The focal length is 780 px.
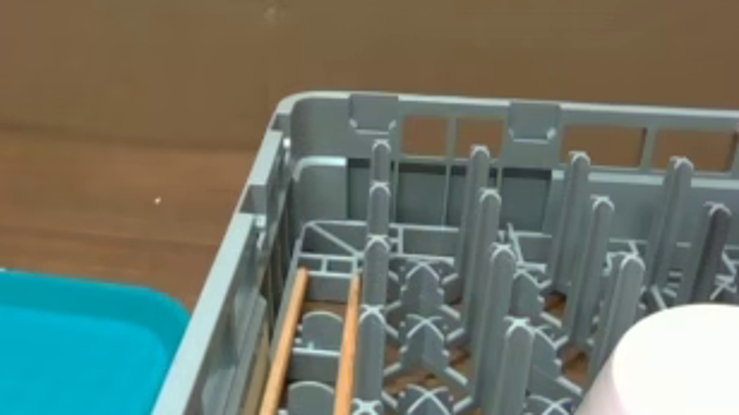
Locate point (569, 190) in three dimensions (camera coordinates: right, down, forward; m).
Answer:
(0.112, -0.010, 0.453)

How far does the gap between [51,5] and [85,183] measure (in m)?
0.154

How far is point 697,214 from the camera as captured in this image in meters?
0.475

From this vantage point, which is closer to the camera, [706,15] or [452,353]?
[452,353]

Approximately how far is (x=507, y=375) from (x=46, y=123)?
0.509m

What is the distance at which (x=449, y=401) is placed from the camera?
0.353 meters

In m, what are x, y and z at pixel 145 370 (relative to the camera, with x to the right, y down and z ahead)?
(-0.114, 0.082, 0.388)

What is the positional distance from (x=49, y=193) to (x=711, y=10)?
19.40 inches

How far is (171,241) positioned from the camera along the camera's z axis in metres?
0.507

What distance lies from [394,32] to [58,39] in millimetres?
276

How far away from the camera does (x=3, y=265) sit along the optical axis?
468 mm

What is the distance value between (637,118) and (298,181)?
0.665 ft

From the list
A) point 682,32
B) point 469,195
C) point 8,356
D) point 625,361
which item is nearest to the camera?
point 625,361

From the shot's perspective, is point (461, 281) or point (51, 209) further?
point (51, 209)

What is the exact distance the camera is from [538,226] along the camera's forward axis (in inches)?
19.59

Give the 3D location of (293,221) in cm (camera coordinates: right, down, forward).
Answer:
(-4.6, 0.8, 46.3)

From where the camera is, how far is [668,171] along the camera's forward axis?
45.2 cm

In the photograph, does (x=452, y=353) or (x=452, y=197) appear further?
(x=452, y=197)

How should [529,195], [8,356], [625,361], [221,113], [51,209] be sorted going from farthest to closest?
[221,113], [51,209], [529,195], [8,356], [625,361]

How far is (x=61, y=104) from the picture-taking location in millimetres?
645

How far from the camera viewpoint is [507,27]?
581mm

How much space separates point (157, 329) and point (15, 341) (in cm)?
7.5

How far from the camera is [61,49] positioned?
2.042 feet
